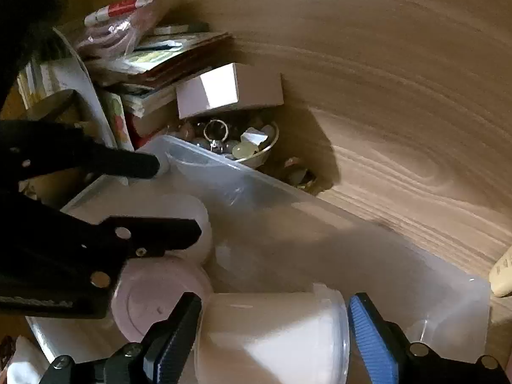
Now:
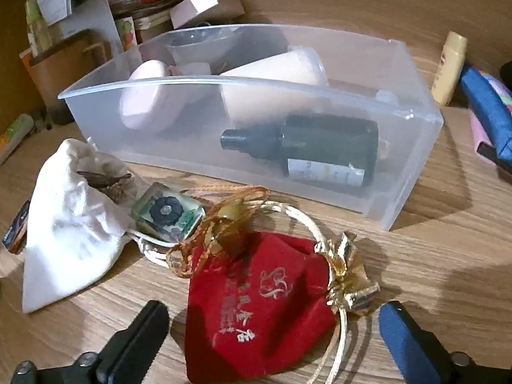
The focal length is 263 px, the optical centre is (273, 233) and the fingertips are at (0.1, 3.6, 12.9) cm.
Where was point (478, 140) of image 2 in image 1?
out of view
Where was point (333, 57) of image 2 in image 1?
[376, 264]
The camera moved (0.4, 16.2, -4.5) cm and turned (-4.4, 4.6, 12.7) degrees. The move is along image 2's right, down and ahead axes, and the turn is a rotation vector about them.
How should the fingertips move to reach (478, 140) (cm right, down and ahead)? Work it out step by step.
Same point in image 1: out of view, so can't triangulate
Depth ≈ 18.9 cm
Right of the camera ≈ 20.5 cm
Down from the camera ≈ -9.3 cm
From the fingertips = (right, down, depth) - fingertips = (20.5, -9.3, 18.9) - (0.1, 3.6, 12.9) = (20.4, -12.9, 6.0) cm
Is that point where the fingertips would close? no
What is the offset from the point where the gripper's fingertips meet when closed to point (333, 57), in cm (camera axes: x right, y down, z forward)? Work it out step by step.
Same point in image 1: (376, 264)
Lens distortion: too large to triangulate
Depth ≈ 20.1 cm
Right of the camera ≈ 5.6 cm
Down from the camera ≈ -16.5 cm
From the fingertips = (right, down, depth) - fingertips = (5.6, -16.5, 20.1) - (0.1, 3.6, 12.9) = (5.5, -20.1, 7.2) cm
Is that point where the fingertips would close? no
